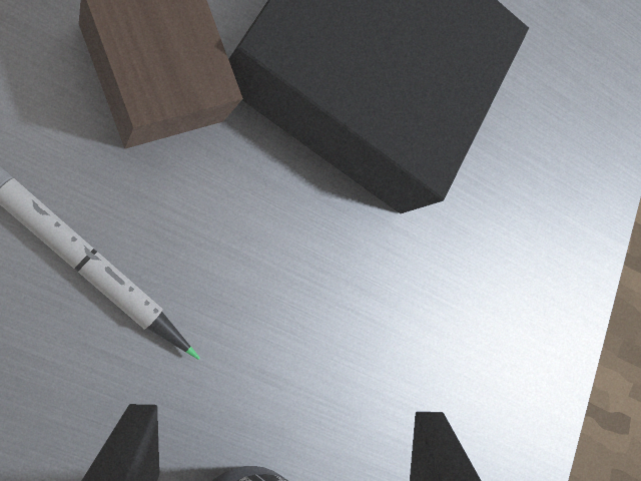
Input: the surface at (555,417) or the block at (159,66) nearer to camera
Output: The block at (159,66).
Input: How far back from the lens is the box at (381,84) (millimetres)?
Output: 253 millimetres.
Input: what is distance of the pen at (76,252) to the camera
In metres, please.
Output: 0.224 metres.
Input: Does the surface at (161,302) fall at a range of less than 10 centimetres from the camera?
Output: No.
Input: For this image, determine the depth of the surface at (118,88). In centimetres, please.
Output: 21.8 centimetres.
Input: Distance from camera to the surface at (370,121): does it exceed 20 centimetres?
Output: Yes.
